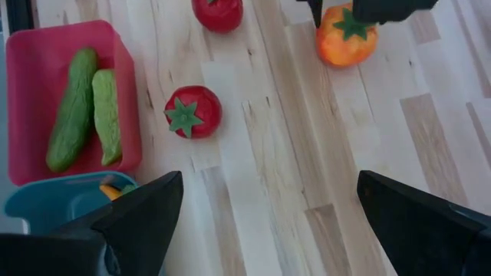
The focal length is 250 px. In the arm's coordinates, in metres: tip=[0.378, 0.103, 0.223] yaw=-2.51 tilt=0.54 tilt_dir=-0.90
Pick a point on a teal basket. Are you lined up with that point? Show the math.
Teal basket: at (54, 200)
Going straight down, the gripper lands at: (261, 187)
Offset right in the picture ≈ -0.248 m
Offset up in the picture ≈ -0.013 m
Picture right, in the arm's axes = (cos(yaw), sin(yaw)) = (cos(-2.51), sin(-2.51)) = (-0.807, -0.590)
Picture up, in the arm's axes = (-sin(yaw), cos(yaw)) = (0.590, -0.807)
Move = offset right × picture right + offset up × picture up = -0.248 × (-0.807, -0.590) + (-0.013) × (0.590, -0.807) = (0.192, 0.157) m
New position = tip + move = (0.378, 0.103) + (0.192, 0.157) = (0.570, 0.260) m
Distance to move = √(0.192² + 0.157²) = 0.248 m
Lined up (within 0.02 m)? 0.248 ≥ 0.02, so no
